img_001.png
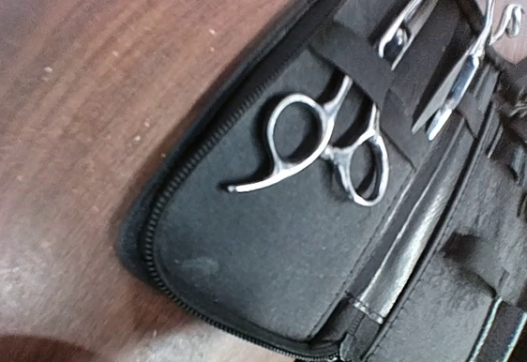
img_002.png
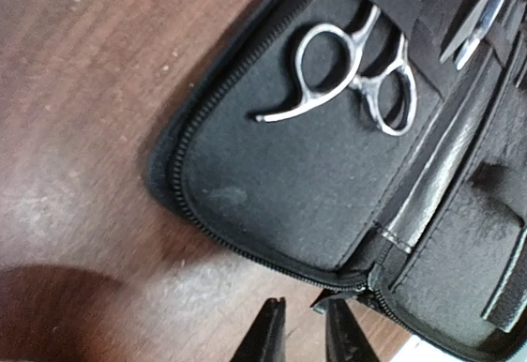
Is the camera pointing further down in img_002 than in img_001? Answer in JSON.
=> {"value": "yes"}
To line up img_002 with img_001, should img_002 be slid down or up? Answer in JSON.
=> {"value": "down"}
